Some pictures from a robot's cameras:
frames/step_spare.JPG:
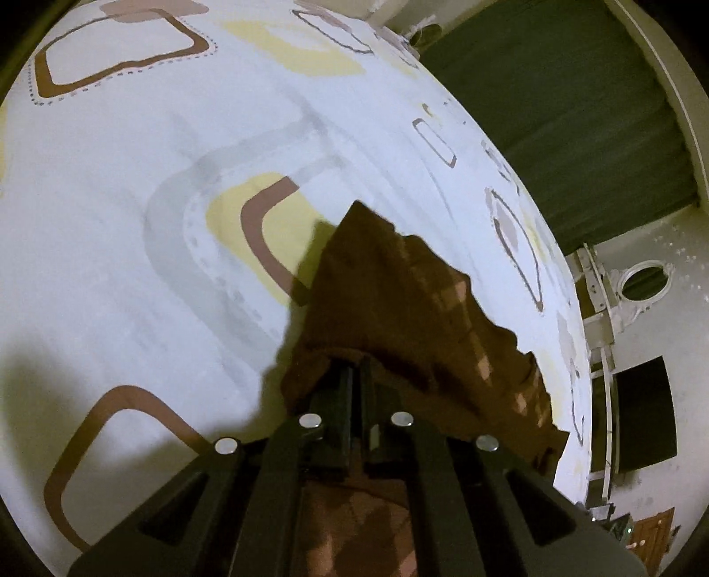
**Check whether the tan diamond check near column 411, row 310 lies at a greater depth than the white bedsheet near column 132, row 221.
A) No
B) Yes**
B

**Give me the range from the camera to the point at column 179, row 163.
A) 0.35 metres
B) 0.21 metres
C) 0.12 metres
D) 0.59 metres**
C

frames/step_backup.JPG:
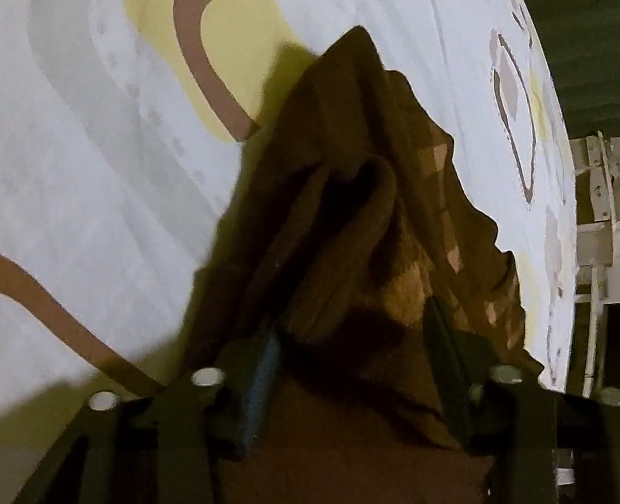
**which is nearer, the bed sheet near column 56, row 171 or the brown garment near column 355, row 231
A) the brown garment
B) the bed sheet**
B

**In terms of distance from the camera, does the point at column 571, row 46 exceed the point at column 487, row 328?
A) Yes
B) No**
A

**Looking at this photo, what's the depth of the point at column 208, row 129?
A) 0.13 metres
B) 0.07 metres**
A

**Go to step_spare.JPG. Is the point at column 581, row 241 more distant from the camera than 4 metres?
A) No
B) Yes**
A

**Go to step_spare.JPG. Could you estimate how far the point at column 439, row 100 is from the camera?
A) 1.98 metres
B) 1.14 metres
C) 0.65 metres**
C

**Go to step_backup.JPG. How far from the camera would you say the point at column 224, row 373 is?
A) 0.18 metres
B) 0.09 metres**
B

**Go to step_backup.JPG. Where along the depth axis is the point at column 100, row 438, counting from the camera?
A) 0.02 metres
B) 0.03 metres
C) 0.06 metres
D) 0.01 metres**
C

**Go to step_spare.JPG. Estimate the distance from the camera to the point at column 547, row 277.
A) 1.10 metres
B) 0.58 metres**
B

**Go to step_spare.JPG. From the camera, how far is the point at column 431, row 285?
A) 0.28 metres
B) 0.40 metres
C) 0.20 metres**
C

